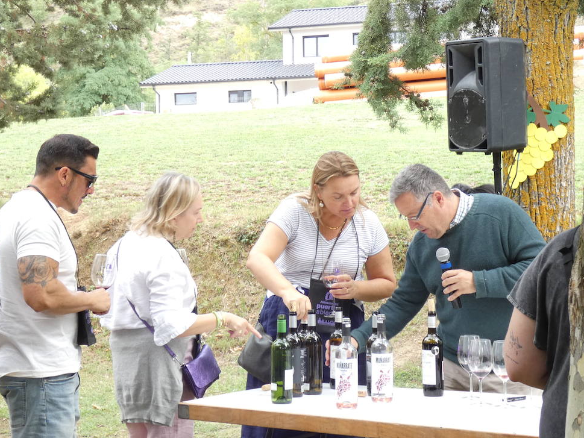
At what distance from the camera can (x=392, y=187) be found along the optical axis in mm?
3783

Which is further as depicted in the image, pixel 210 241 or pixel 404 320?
pixel 210 241

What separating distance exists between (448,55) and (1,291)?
8.54ft

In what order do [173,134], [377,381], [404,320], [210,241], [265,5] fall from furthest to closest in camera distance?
[265,5]
[173,134]
[210,241]
[404,320]
[377,381]

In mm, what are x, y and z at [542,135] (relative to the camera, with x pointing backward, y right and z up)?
(-5330, 1606, 539)

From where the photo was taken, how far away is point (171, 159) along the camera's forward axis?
17.2 m

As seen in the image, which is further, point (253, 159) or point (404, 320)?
point (253, 159)

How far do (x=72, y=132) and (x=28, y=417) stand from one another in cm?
1927

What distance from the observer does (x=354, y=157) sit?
1525cm

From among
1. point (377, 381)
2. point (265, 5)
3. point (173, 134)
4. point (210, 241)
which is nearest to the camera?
point (377, 381)

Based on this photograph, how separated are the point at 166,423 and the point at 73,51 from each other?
6.81 meters

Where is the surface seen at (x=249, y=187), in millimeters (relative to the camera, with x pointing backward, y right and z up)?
(-13753, -711, 538)

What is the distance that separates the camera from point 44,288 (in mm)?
3180

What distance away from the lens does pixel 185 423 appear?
3490mm

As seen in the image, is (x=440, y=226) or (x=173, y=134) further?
(x=173, y=134)

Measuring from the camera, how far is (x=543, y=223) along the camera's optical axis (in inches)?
211

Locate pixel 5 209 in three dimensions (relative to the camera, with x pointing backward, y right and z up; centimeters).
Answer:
(-331, -118, 4)

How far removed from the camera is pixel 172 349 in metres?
3.42

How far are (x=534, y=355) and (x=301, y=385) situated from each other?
139 cm

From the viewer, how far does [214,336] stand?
9726 mm

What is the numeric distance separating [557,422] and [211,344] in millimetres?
7500

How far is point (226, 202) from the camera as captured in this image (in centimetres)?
1271

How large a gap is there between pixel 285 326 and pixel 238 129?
17.9 meters
